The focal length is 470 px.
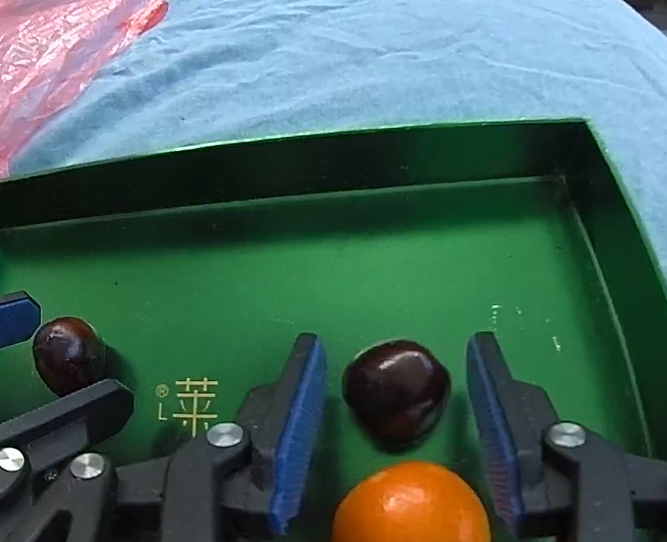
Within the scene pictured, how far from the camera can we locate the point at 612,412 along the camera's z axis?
12.6 centimetres

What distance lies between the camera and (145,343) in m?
0.159

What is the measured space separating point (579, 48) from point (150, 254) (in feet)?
0.851

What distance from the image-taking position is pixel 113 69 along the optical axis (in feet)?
0.829

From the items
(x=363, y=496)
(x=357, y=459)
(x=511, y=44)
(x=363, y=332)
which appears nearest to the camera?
(x=363, y=496)

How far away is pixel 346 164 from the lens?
171 mm

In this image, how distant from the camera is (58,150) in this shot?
0.716 ft

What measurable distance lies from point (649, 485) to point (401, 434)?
71 mm

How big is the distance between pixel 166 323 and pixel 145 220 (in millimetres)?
50

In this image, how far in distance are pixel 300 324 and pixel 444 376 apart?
5.4cm

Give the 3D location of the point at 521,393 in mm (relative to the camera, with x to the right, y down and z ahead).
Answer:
(38, 26, 89)

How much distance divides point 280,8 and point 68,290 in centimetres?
22.2

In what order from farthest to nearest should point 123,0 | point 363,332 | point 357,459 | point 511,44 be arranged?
point 123,0 > point 511,44 > point 363,332 > point 357,459

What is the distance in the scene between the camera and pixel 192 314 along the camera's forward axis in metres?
0.163

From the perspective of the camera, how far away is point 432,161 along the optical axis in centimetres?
17.0

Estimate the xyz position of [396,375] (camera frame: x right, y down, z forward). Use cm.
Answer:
(1.6, 2.7, 12.0)

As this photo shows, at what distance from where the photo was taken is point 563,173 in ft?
0.556

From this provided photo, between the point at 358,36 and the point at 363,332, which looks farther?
the point at 358,36

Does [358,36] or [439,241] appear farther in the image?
[358,36]

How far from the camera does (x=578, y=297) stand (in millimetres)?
148

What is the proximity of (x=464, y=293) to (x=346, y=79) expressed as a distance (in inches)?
5.17

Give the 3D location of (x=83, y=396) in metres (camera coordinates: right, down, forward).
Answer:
(-0.069, 0.035, 0.113)
